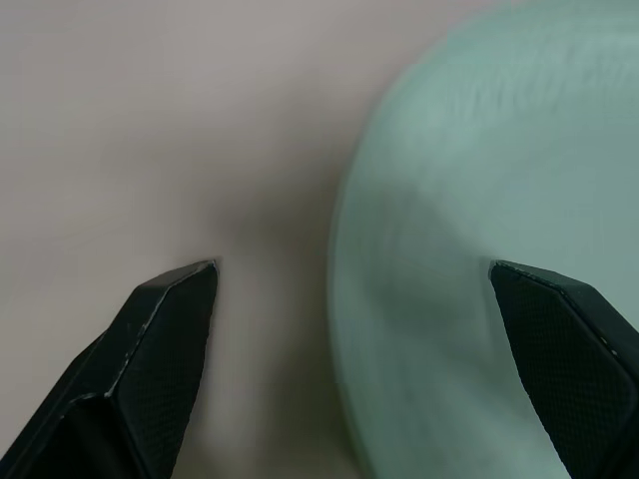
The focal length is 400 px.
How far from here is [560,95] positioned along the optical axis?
0.13 metres

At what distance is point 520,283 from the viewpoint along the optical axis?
0.292 feet

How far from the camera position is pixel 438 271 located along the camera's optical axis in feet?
0.35

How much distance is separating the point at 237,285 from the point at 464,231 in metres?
0.06

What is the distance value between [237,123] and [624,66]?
0.13 m

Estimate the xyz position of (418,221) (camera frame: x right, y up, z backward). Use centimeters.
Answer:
(2.8, 0.6, -10.9)

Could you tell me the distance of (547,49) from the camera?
0.13m

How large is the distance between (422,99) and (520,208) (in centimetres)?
4.3

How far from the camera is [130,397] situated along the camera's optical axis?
6.1 cm

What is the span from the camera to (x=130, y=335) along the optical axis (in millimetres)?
64

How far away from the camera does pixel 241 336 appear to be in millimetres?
97

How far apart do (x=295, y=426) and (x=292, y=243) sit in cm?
4.5

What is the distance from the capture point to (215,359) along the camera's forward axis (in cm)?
9.5

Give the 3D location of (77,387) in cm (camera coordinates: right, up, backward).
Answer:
(-3.6, -2.2, -5.8)

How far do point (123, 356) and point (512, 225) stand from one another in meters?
0.10

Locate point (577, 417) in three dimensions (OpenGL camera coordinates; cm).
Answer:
(4.6, -3.1, -6.9)

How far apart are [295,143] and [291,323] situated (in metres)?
0.05

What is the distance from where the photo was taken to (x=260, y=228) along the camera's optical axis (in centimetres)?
10.5
